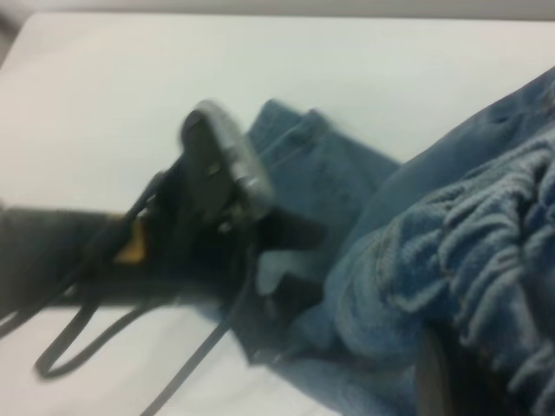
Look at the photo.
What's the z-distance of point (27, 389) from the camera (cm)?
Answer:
54.8 centimetres
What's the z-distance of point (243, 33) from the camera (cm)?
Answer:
53.8 centimetres
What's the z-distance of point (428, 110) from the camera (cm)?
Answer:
38.7 centimetres
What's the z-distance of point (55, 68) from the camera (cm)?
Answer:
74.5 centimetres
